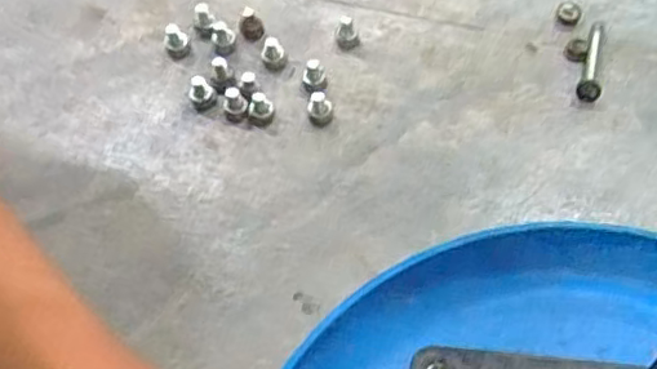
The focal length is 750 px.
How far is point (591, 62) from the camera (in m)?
0.441
